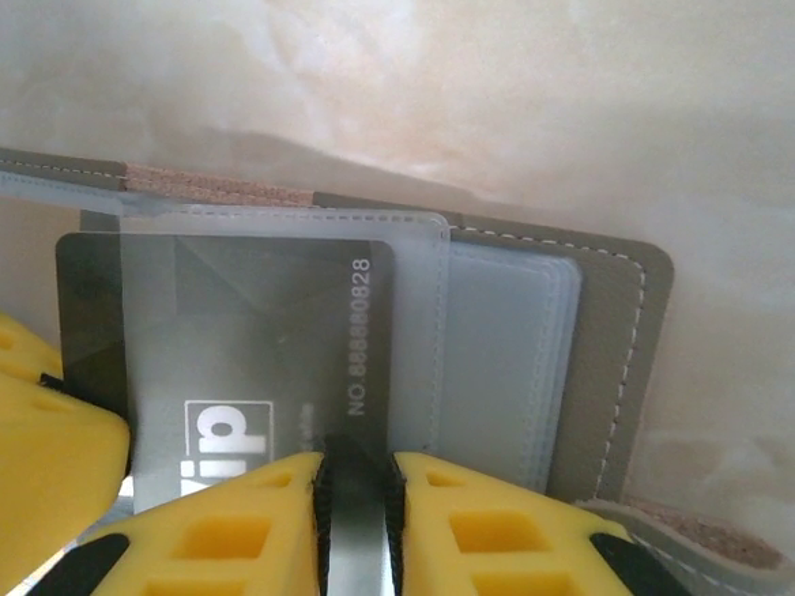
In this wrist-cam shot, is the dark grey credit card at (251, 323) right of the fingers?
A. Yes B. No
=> B. No
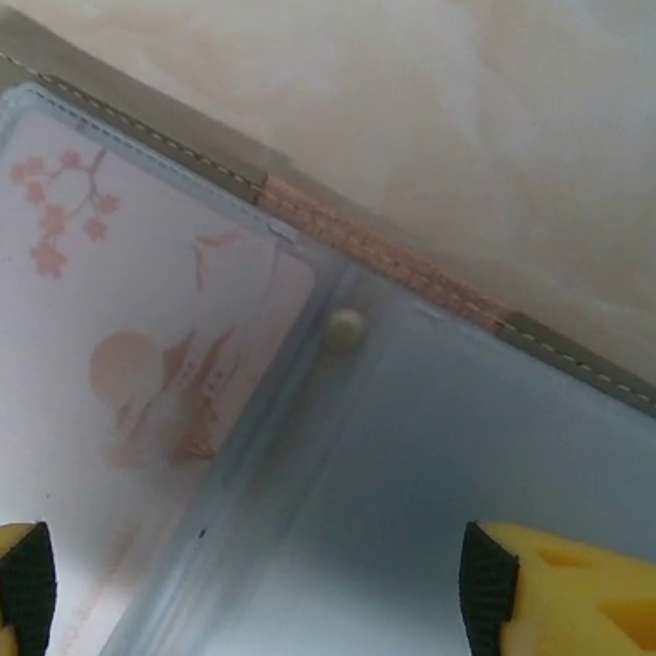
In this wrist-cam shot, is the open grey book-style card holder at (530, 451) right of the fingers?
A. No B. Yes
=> B. Yes
